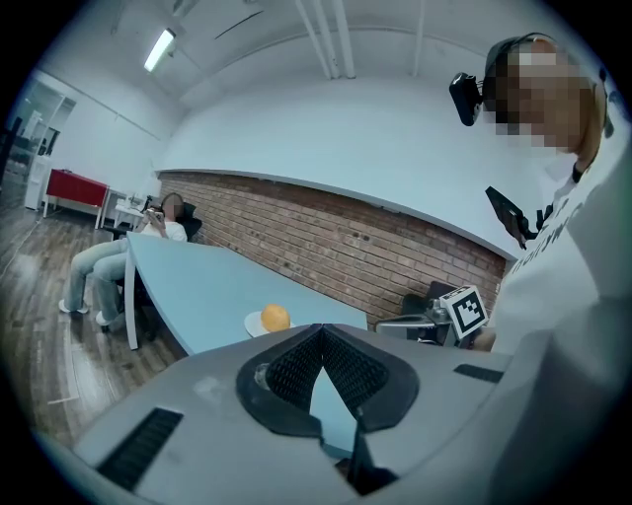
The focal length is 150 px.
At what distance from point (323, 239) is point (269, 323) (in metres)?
0.727

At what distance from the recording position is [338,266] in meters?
0.961

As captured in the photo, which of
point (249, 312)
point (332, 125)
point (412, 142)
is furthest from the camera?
point (332, 125)

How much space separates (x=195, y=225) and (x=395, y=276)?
5.604ft

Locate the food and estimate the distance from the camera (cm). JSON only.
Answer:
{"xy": [275, 317], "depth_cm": 35.7}

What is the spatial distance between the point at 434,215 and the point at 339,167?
2.156ft

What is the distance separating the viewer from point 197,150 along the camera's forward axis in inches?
56.16

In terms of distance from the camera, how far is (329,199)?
1.030 m

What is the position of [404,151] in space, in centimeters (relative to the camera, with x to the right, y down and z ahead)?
(55.8, -66.2, 79.0)

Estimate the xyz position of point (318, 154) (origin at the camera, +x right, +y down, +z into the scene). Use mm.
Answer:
(-4, -690, 941)

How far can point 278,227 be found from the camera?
3.626 feet

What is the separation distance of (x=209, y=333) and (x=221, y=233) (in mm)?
1253

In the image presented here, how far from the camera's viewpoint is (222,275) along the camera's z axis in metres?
0.612

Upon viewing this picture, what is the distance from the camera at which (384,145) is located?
0.827m

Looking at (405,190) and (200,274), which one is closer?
(200,274)

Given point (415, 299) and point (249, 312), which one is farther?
point (415, 299)

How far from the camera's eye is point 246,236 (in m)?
1.175

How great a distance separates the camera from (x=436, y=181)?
0.724 meters
